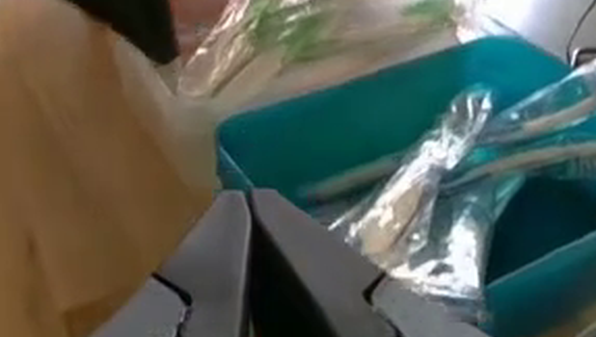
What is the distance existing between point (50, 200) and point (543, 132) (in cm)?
24.9

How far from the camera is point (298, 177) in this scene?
344 millimetres

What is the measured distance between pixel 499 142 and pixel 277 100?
0.10 meters

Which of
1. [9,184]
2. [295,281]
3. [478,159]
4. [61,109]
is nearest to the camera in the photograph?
[295,281]

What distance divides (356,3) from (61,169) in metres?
0.19

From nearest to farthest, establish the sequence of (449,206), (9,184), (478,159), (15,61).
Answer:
1. (449,206)
2. (478,159)
3. (9,184)
4. (15,61)

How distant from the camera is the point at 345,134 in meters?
0.35

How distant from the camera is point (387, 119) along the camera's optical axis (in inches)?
14.22

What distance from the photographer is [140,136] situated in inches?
15.65

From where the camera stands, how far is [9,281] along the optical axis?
1.010 feet

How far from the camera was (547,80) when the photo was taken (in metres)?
0.35

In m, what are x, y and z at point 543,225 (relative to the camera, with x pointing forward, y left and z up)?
(0.358, -0.119, -0.027)

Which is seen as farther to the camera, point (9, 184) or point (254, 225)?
point (9, 184)

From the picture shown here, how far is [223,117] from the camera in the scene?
0.32m

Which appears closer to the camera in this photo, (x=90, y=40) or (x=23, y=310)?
(x=23, y=310)

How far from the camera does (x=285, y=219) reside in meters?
0.09

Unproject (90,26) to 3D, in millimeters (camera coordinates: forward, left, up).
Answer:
(495, 160, 109)

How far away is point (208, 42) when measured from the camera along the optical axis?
35.2 cm

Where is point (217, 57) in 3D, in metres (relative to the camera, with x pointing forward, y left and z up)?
(0.347, 0.043, 0.058)

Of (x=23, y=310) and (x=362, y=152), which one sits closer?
(x=23, y=310)

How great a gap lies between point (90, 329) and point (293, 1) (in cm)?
20.9

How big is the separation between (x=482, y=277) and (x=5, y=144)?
280 millimetres

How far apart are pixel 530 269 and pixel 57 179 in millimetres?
241
